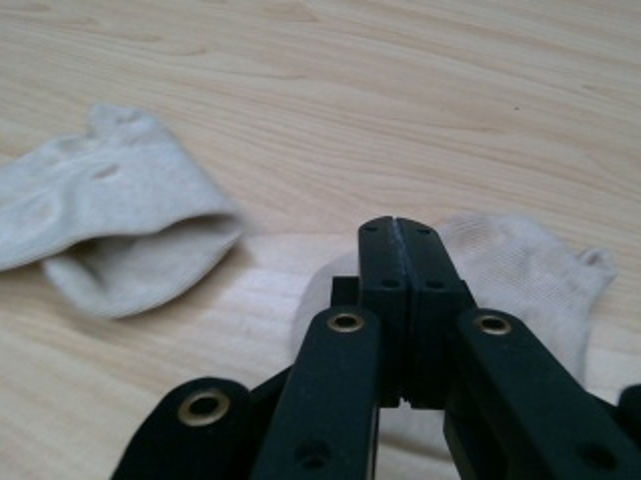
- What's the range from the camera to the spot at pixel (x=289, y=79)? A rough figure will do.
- 25 centimetres
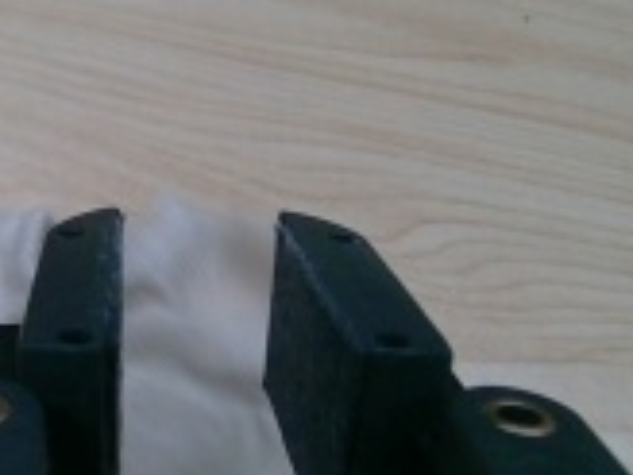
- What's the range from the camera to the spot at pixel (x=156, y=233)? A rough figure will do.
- 19 centimetres
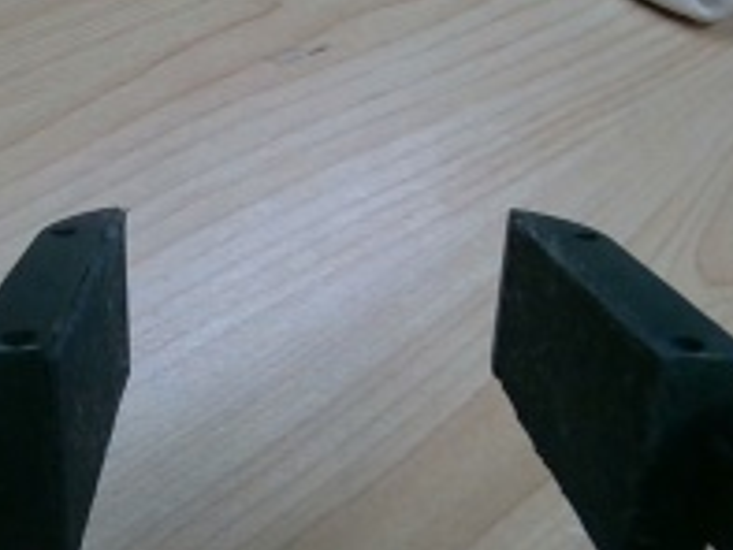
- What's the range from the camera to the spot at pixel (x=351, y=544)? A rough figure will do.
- 15 centimetres
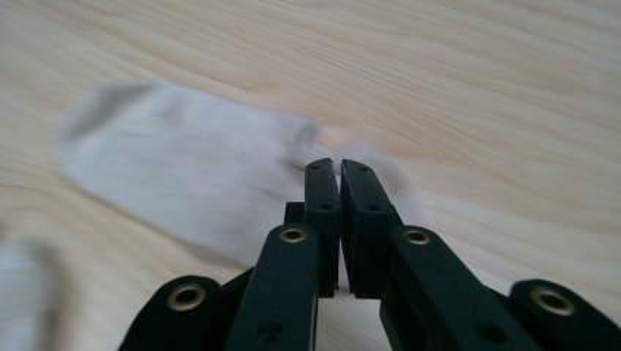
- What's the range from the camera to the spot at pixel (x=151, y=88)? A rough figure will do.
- 18 centimetres
